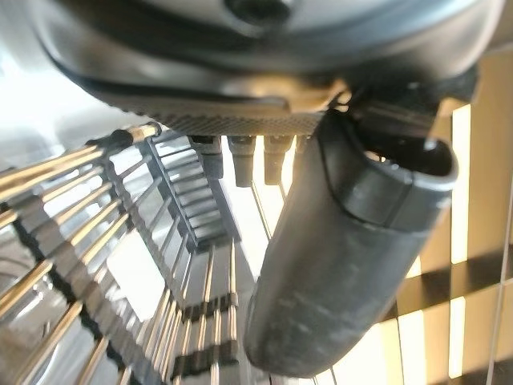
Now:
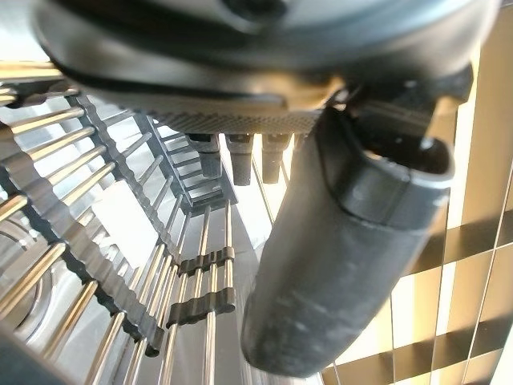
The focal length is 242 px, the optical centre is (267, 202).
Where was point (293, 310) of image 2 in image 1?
on the gripper
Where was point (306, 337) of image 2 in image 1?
on the gripper
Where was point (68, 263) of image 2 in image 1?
[83, 322]
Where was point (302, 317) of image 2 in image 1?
on the gripper
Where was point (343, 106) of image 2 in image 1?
on the gripper
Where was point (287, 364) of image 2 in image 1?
on the gripper
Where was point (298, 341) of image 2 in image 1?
on the gripper
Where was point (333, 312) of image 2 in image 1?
on the gripper
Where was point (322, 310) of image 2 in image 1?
on the gripper
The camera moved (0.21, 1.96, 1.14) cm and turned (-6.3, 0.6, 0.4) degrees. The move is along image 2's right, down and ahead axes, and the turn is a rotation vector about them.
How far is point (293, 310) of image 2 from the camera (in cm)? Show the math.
In image 1: it moves with the camera, so can't triangulate
Depth ≈ 6.7 cm
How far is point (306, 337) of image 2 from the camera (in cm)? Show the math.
In image 1: it moves with the camera, so can't triangulate
Depth ≈ 7.1 cm
